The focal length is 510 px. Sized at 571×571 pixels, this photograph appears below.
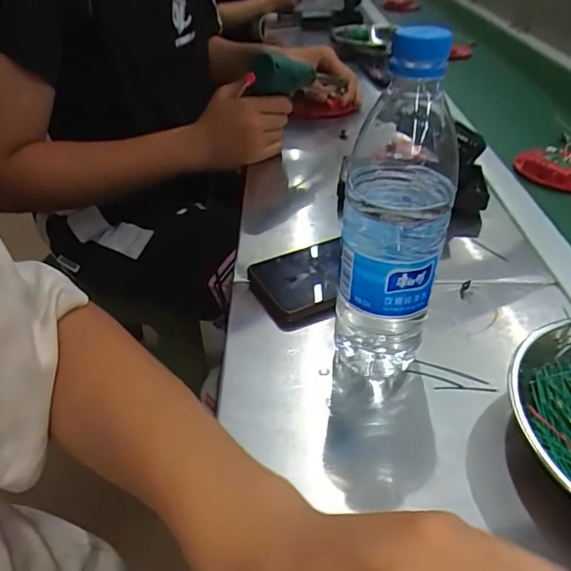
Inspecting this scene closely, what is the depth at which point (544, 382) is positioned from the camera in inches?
13.92

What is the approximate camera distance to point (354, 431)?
0.41 meters

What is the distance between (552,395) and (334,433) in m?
0.17

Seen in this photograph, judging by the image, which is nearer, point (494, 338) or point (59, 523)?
point (59, 523)

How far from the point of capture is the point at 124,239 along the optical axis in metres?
0.77

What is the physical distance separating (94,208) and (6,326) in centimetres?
50.3

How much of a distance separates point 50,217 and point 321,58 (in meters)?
0.51

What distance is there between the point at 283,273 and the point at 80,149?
0.41m

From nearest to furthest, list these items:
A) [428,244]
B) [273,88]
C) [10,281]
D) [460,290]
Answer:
[10,281] < [428,244] < [460,290] < [273,88]

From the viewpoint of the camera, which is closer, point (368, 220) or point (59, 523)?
point (368, 220)

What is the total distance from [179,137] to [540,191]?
0.48 m

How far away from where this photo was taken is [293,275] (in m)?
0.46

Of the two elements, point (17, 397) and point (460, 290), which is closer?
point (17, 397)

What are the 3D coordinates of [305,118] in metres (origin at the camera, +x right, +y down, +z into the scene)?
(0.033, -0.273, 0.830)

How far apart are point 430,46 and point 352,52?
3.249 feet

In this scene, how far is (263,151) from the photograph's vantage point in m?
0.66

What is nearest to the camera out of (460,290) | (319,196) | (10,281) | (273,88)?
(10,281)

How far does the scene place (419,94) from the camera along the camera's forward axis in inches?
10.58

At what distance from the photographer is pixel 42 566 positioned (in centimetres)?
32.8

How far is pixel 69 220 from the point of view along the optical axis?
2.576 ft

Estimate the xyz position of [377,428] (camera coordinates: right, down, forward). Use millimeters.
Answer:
(72, 111, 395)

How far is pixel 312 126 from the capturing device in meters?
0.81

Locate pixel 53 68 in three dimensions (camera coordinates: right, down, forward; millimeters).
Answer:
(-347, -325, 759)
